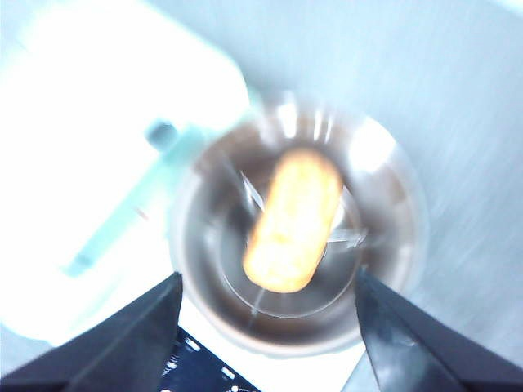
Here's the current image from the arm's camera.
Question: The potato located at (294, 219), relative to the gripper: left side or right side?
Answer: right

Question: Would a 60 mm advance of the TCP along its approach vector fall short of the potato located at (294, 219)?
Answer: yes

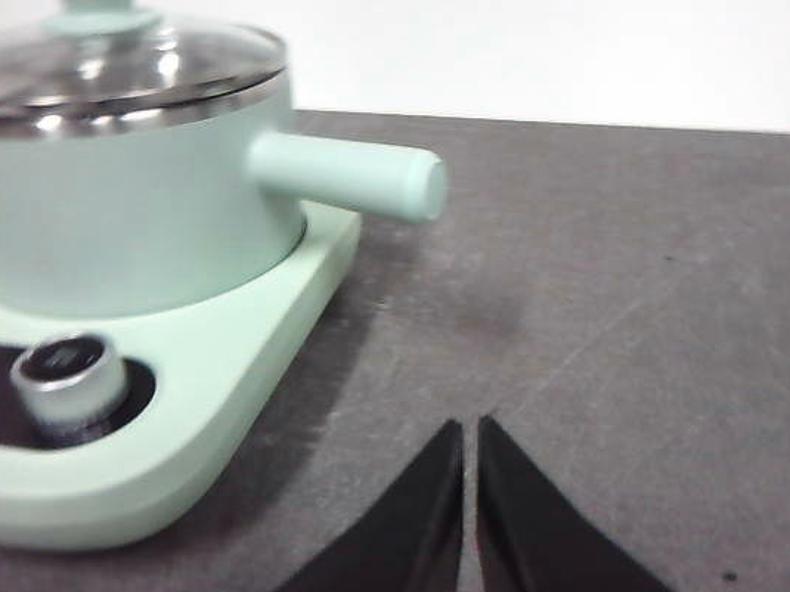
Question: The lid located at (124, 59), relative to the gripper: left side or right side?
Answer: left

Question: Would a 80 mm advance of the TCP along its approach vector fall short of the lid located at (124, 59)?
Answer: yes

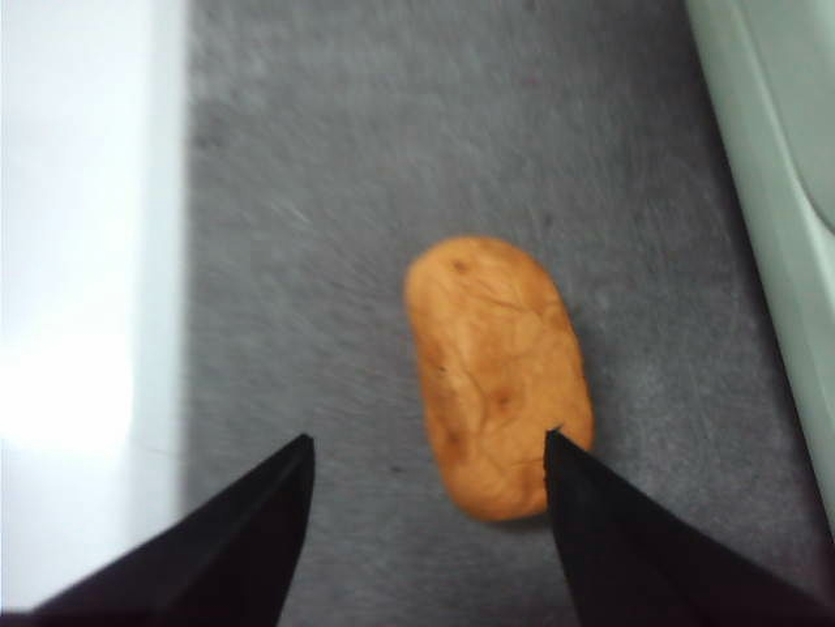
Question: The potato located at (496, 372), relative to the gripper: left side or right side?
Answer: right

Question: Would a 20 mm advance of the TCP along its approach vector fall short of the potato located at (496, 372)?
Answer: yes

